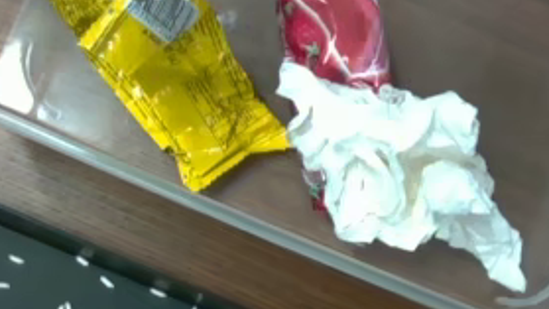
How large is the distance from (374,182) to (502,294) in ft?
0.31

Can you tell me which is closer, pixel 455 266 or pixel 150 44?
pixel 150 44

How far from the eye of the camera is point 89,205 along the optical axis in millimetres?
288

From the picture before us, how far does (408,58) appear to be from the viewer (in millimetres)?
308

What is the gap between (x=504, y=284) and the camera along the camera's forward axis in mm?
270

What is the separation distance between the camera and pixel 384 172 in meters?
0.24

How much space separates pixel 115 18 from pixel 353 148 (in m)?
0.10

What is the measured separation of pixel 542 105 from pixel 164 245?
19.2 cm

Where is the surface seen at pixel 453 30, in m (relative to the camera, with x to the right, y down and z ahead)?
(0.088, -0.060, 0.312)

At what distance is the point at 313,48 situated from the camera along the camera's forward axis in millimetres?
272

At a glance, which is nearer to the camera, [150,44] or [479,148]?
[150,44]

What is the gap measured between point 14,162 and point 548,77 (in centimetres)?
25.3

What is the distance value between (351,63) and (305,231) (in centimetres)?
7.8

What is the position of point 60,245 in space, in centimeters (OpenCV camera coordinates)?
(-9.1, 3.9, 27.7)

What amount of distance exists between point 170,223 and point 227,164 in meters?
0.04

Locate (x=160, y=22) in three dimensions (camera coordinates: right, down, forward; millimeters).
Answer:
(-40, -47, 237)

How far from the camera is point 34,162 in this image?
29.1 cm

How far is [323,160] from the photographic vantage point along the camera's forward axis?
249mm

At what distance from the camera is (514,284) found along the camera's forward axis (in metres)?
0.27

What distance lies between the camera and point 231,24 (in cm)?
30.7
